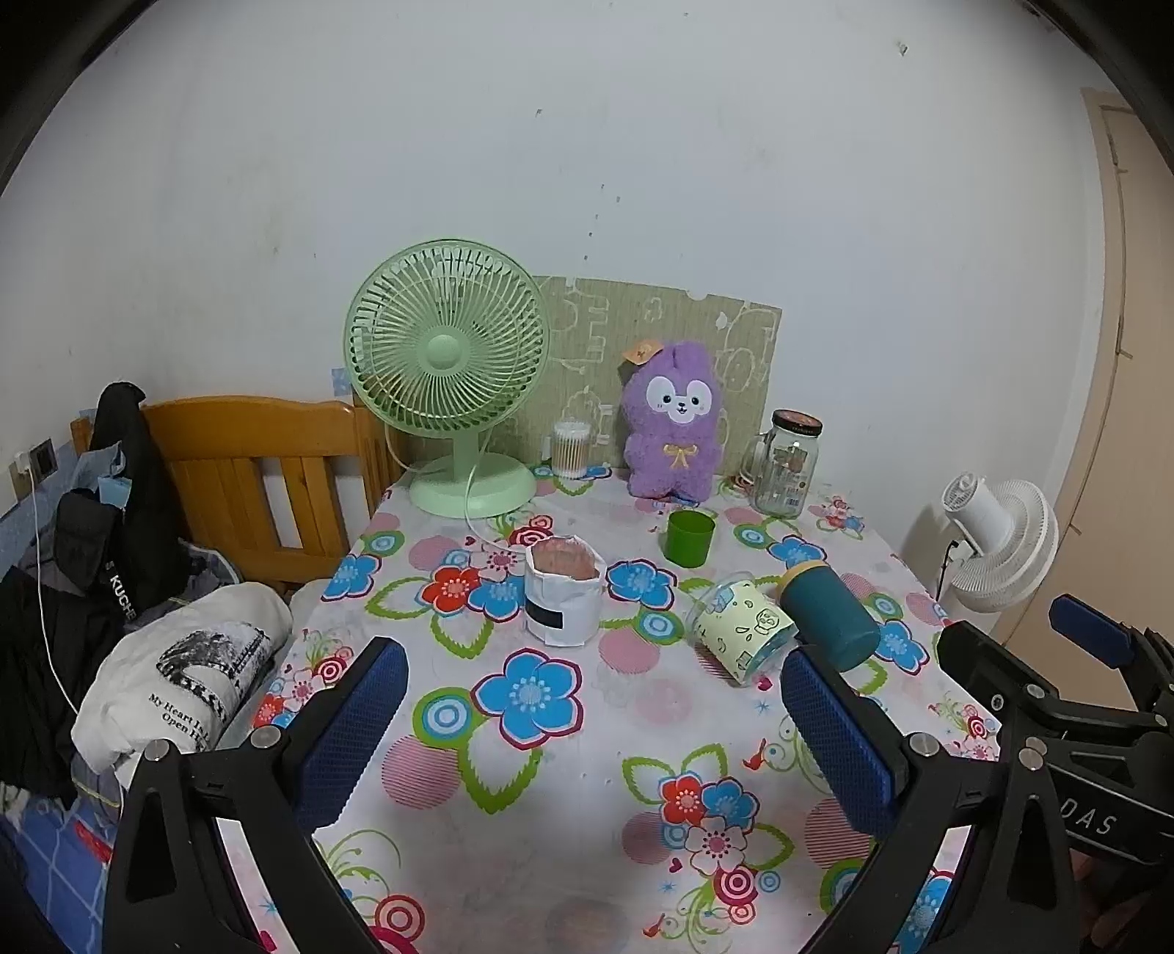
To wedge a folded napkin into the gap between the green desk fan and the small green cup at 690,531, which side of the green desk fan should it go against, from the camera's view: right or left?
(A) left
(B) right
(B)
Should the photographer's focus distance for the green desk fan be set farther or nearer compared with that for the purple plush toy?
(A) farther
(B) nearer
(B)
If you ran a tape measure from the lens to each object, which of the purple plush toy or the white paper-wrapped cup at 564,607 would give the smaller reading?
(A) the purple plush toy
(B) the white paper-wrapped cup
(B)
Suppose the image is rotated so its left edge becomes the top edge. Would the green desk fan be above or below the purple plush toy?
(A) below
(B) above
(B)
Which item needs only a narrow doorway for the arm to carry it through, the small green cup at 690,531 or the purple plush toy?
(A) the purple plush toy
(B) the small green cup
(B)
